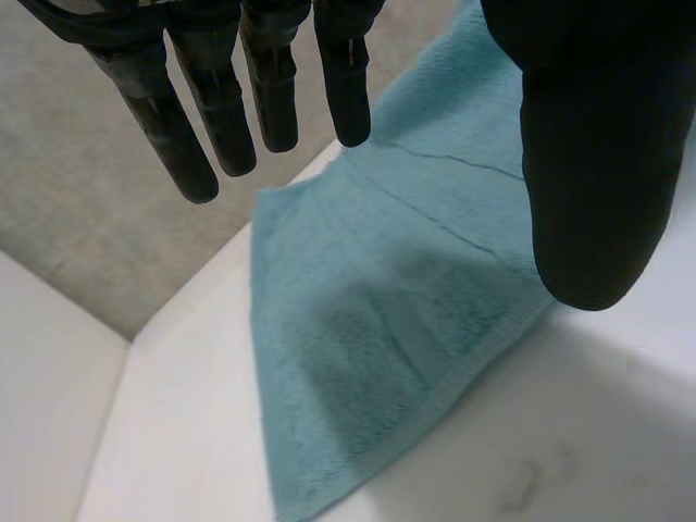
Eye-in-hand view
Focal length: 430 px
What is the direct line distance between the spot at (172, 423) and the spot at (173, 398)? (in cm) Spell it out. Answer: three centimetres
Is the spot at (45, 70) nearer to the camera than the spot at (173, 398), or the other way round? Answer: the spot at (173, 398)
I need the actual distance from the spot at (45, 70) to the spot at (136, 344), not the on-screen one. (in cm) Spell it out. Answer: thirty-six centimetres
